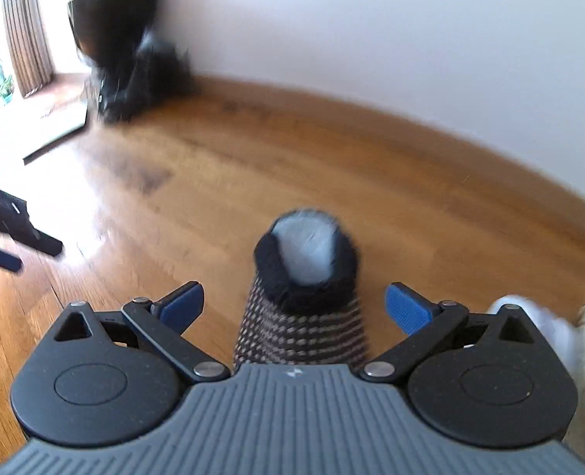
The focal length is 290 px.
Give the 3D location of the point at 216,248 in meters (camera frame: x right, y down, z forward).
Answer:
(-0.095, 0.014, 0.354)

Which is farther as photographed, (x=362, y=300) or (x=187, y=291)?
(x=362, y=300)

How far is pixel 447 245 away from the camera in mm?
336

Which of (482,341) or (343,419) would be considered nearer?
(343,419)

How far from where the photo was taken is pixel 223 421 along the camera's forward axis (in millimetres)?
44

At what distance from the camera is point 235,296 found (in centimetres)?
30.6

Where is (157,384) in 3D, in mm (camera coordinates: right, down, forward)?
(-30, 32, 52)

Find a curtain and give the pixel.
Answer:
(27,38)

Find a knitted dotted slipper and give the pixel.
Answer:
(302, 322)

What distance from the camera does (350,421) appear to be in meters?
0.045

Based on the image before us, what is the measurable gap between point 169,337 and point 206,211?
0.349 metres

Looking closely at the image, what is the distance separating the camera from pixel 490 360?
5.6cm

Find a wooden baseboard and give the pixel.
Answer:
(404,130)

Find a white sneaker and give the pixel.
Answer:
(555, 329)

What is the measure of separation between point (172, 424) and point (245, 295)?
0.875 feet

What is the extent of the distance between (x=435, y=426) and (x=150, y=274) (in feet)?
1.158

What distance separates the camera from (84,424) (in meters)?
0.036

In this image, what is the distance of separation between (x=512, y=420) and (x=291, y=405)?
0.047 m

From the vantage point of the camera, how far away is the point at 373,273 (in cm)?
31.6

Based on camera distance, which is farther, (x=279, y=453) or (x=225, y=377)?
(x=225, y=377)

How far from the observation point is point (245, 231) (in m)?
0.372
